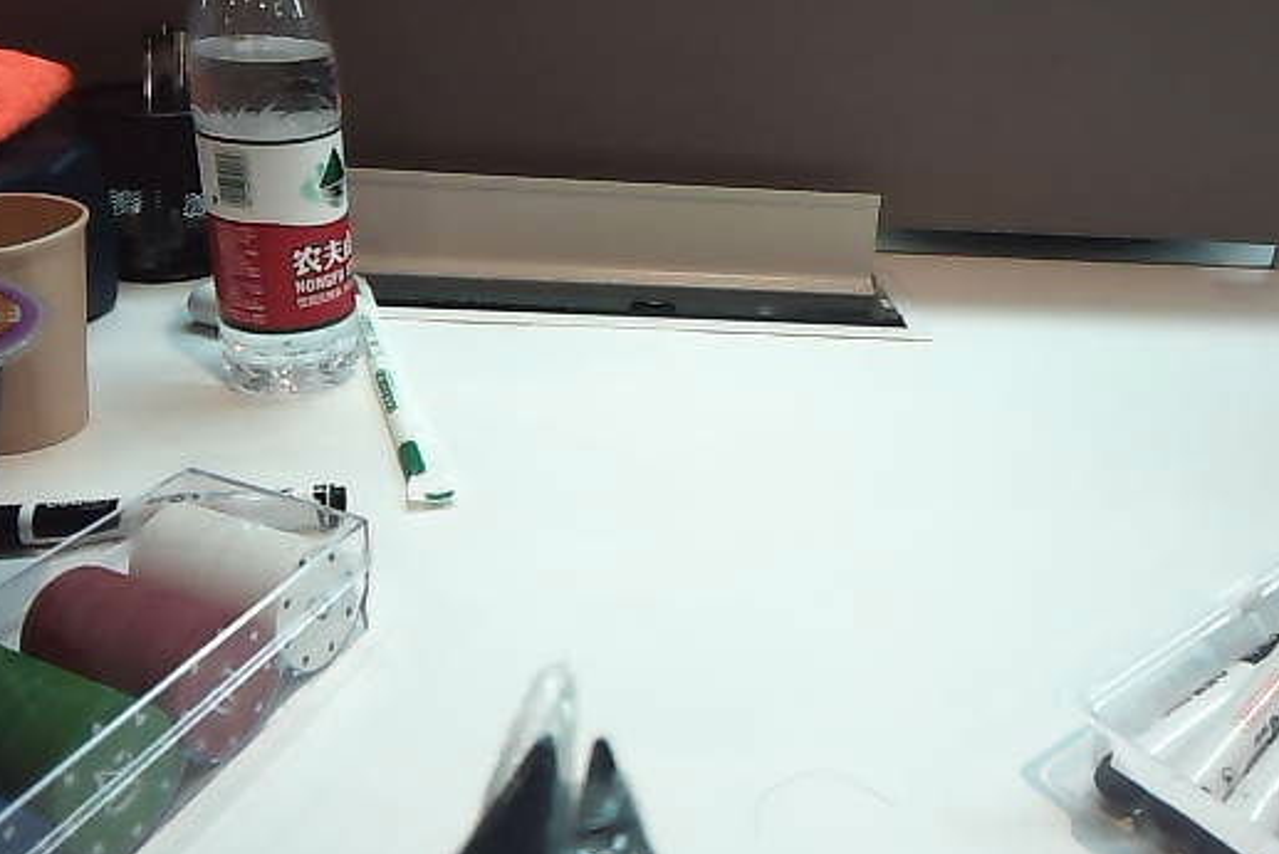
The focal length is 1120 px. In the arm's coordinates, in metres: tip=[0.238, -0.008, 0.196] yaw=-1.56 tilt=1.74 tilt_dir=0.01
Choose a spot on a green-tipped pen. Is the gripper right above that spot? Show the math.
Green-tipped pen: pixel (397, 407)
Going straight down, the gripper lands: below the image
Error right in the image ≈ -0.118 m
Error up in the image ≈ 0.395 m
Image right, in the arm's axes = (cos(yaw), sin(yaw)) = (cos(-1.56), sin(-1.56)) = (0.011, -1.000)
Image up, in the arm's axes = (-sin(yaw), cos(yaw)) = (1.000, 0.011)
Move = error right × image right + error up × image up = -0.118 × (0.011, -1.000) + 0.395 × (1.000, 0.011) = (0.394, 0.122) m
New position = tip + move = (0.238, -0.008) + (0.394, 0.122) = (0.632, 0.114) m
Distance to move = √(0.394² + 0.122²) = 0.412 m
Lined up (within 0.02 m)? 0.412 ≥ 0.02, so no
